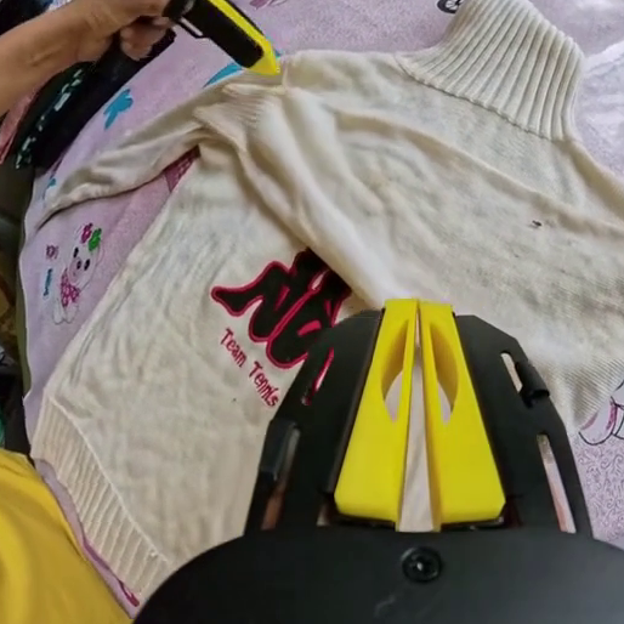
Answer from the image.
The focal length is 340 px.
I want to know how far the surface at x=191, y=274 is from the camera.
Around 30.2 centimeters
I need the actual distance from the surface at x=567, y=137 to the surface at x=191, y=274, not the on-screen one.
Around 34.2 centimeters
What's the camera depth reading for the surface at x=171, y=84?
Around 45.9 centimeters
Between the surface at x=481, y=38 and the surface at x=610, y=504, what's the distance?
Around 41.6 centimeters
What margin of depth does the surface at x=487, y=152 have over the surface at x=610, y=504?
Around 7.5 centimeters
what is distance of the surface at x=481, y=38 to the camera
Around 23.1 centimeters
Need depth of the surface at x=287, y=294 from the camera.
Around 26.5 centimeters
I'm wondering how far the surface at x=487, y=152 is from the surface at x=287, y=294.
Around 19.4 centimeters
